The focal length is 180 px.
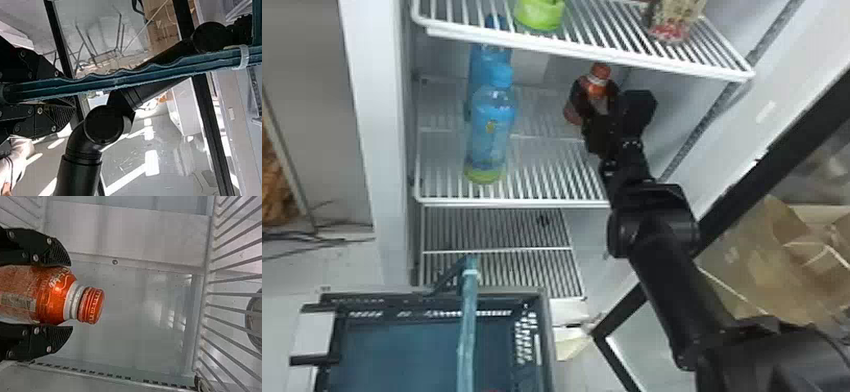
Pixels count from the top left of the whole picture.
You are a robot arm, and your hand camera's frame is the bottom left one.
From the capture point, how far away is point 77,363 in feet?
0.971

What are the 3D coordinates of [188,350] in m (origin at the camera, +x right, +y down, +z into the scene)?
(0.097, 0.096, 0.305)

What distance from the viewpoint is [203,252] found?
28.8cm

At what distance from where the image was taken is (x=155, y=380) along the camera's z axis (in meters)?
0.272

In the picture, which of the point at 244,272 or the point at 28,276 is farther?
the point at 244,272

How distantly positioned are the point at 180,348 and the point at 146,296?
4.19 inches

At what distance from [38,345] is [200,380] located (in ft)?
0.759

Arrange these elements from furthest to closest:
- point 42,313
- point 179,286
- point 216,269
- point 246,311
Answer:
1. point 179,286
2. point 216,269
3. point 246,311
4. point 42,313

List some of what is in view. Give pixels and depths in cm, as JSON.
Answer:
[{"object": "orange bottle", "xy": [51, 294], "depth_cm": 14.5}]

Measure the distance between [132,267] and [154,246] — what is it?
49 millimetres

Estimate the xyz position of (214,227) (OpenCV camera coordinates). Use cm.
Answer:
(12.9, -10.4, 27.5)

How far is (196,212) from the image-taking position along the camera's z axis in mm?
304

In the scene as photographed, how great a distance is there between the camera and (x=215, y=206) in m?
0.274

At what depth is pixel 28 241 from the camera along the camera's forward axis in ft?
0.413

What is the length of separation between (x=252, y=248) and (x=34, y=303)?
0.314 metres

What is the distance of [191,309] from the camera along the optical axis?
0.302 m

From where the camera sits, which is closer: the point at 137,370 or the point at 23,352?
the point at 23,352

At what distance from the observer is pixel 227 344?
300 millimetres
